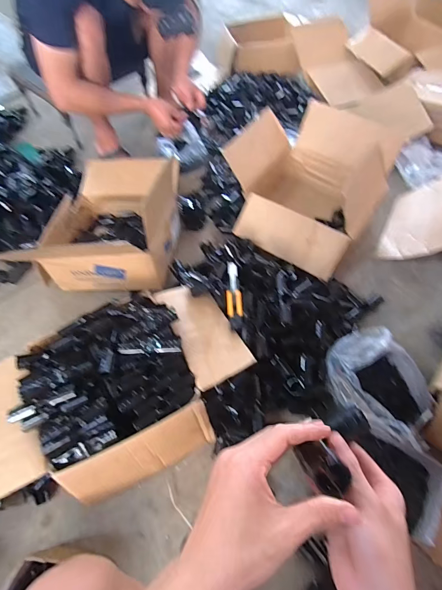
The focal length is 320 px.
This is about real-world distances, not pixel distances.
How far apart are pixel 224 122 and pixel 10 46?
69.97 inches

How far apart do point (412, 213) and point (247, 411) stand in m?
0.830

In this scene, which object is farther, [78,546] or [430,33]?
[430,33]

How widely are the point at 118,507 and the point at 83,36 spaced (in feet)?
3.971

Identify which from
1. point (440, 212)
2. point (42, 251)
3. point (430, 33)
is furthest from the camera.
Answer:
point (430, 33)

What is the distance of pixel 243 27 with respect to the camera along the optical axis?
173.8 cm

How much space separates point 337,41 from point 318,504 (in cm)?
209.0

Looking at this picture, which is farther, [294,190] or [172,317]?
[294,190]

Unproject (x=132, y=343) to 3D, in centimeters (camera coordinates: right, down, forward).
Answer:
(-18.9, 10.3, 68.8)

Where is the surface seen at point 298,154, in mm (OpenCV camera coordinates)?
(269, -487, 1120)

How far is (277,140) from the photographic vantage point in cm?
102.4

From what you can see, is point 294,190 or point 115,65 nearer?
point 294,190

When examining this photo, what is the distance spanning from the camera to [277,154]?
1.042 m

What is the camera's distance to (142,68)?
1.366 metres

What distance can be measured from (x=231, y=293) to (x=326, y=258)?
0.990ft

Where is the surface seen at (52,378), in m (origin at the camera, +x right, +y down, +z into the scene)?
(-0.329, 0.164, 0.629)

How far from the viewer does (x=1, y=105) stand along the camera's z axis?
5.108 ft

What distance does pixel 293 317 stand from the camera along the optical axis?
0.785 m

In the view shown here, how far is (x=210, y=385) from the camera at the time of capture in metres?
0.678

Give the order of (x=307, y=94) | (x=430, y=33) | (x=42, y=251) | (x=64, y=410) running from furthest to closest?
1. (x=430, y=33)
2. (x=307, y=94)
3. (x=42, y=251)
4. (x=64, y=410)

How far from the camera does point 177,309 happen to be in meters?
0.765

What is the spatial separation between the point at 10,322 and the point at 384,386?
1.015 meters

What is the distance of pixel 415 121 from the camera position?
4.006 feet
